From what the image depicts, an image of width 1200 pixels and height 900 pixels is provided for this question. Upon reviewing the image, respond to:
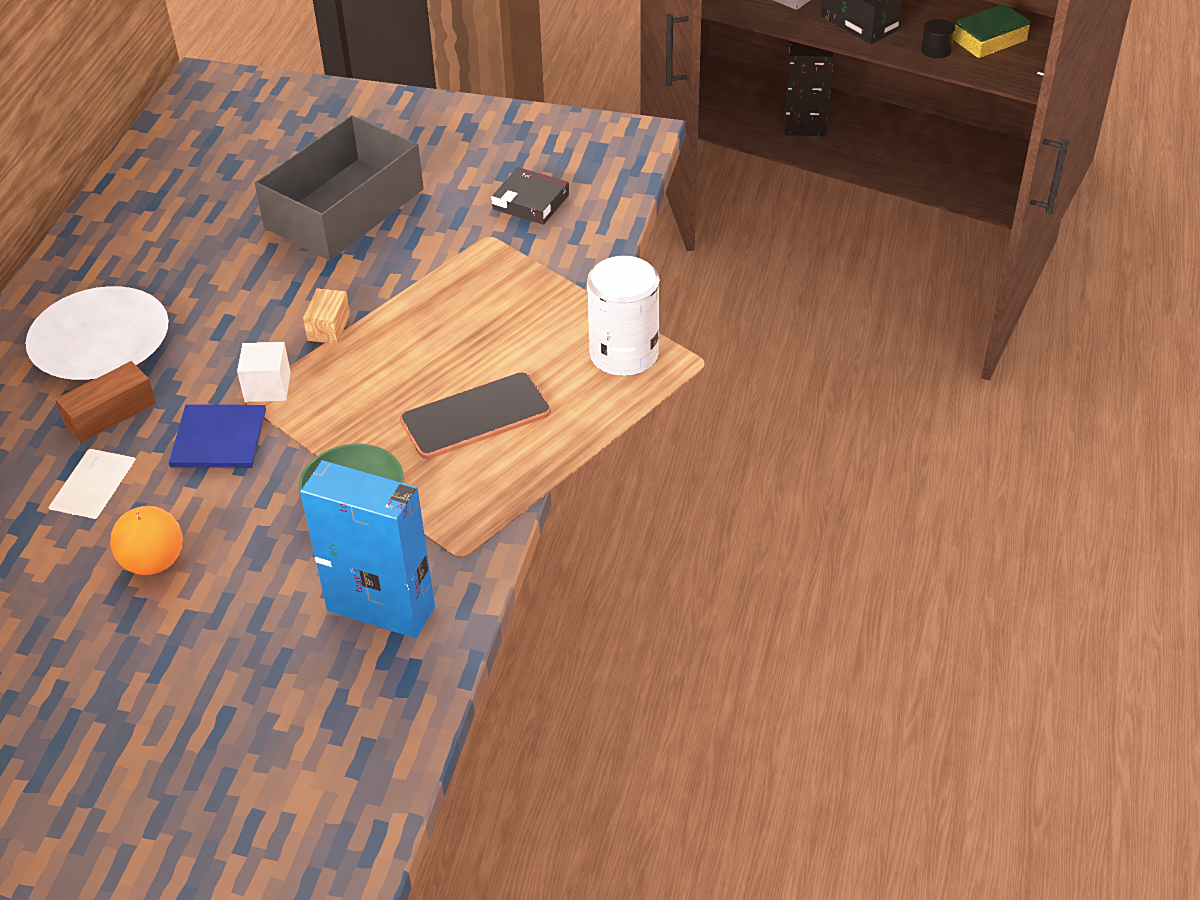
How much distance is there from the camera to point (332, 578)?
1473 millimetres

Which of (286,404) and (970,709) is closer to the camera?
(286,404)

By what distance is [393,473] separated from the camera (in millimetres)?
1611

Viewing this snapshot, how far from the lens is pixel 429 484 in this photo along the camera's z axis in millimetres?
1622

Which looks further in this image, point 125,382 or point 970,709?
point 970,709

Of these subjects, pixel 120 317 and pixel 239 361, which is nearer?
pixel 239 361

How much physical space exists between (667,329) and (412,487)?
1.392 meters

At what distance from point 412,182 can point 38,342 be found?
1.547 ft

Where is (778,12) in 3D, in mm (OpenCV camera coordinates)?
(322, -790, 2929)

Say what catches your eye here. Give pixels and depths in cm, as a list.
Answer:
- phone (474, 415): 167.8 cm
- card (92, 483): 163.4 cm

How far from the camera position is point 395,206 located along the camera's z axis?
6.347ft

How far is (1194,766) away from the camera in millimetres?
2122

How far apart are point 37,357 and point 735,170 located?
1.620 m

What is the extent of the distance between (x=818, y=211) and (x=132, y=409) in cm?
159.0

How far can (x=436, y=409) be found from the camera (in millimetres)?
1685

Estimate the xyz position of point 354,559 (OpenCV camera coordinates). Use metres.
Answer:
(-0.218, 0.097, 1.438)

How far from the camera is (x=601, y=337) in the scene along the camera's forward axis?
5.555ft

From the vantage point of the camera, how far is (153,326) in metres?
1.782
